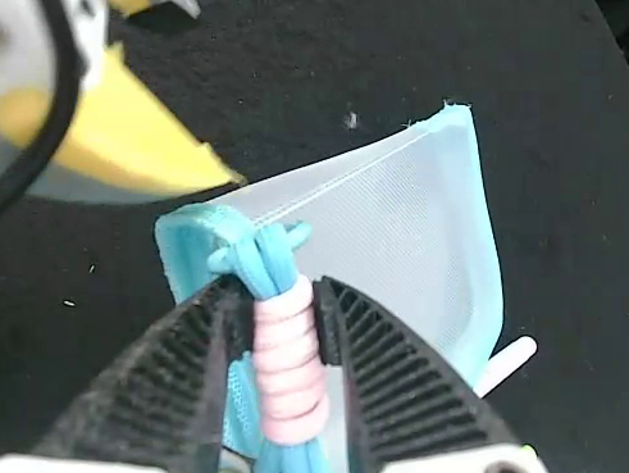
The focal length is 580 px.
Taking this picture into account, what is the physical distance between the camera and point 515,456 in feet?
0.267

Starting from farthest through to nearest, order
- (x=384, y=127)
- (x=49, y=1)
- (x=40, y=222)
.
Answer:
(x=384, y=127) > (x=40, y=222) > (x=49, y=1)

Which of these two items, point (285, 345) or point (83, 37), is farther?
point (285, 345)

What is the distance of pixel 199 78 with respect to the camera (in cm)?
29.4

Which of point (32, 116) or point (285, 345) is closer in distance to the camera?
point (32, 116)

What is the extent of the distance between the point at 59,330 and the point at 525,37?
1.098 feet

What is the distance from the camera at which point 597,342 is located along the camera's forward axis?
36.2 centimetres

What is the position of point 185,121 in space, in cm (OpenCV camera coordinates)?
(-6.4, -5.7, 28.6)

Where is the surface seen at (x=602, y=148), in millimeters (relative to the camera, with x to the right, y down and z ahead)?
(199, -61, 398)

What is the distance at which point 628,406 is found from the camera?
36.1 centimetres

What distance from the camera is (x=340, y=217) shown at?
10.67 inches

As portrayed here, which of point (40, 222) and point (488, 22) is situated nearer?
point (40, 222)

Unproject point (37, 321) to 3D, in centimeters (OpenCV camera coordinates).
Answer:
(-11.5, 3.5, 24.7)

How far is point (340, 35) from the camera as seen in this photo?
0.331 m

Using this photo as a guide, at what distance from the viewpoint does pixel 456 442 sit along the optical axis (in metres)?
0.087

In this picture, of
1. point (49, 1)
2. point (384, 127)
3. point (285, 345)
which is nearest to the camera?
point (49, 1)

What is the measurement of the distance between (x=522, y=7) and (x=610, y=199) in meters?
0.144

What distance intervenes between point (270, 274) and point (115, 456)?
2.20 inches

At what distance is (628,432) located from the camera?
357mm

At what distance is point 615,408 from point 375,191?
0.211 m

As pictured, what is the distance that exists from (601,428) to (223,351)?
0.316 metres

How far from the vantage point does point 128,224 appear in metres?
0.267
